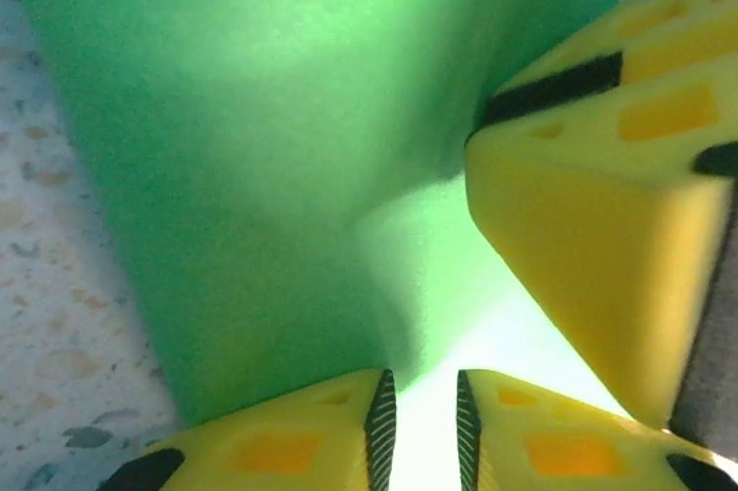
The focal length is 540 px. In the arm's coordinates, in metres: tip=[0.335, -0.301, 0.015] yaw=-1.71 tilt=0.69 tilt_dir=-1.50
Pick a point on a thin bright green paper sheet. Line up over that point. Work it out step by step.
Thin bright green paper sheet: at (279, 42)
Going straight down, the gripper lands at: (411, 385)
Gap right in the image ≈ -0.020 m
Gap up in the image ≈ 0.059 m
Image right, in the arm's axes = (cos(yaw), sin(yaw)) = (cos(-1.71), sin(-1.71)) = (-0.139, -0.990)
Image up, in the arm's axes = (-sin(yaw), cos(yaw)) = (0.990, -0.139)
Move = gap right × image right + gap up × image up = -0.020 × (-0.139, -0.990) + 0.059 × (0.990, -0.139) = (0.061, 0.012) m
Target = tip + move = (0.335, -0.301) + (0.061, 0.012) = (0.396, -0.289) m
Length of the move = √(0.061² + 0.012²) = 0.062 m
Lined up before the move (within 0.02 m)? 0.062 ≥ 0.02, so no
